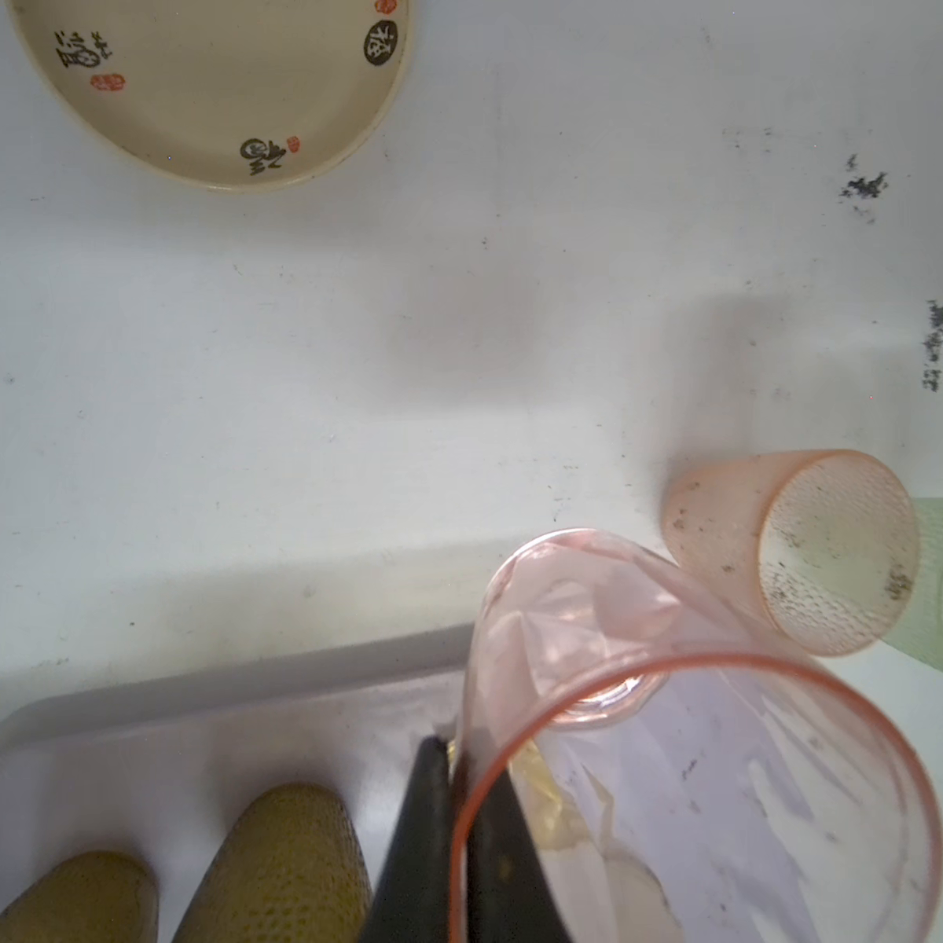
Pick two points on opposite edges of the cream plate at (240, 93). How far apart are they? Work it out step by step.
Real size ≈ 12.6 cm
Edges: (60, 95), (394, 95)
Size in the image = 394 − 60 = 334 px
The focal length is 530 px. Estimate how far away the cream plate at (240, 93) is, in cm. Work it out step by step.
Distance = focal length × real size / size in the image = 530 × 12.6 / 334 = 20.0 cm
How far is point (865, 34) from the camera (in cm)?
28.0
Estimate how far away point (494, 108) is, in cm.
24.4
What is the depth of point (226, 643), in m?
0.231
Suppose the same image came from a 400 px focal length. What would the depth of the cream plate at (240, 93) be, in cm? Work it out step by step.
Distance = focal length × real size / size in the image = 400 × 12.6 / 334 = 15.1 cm
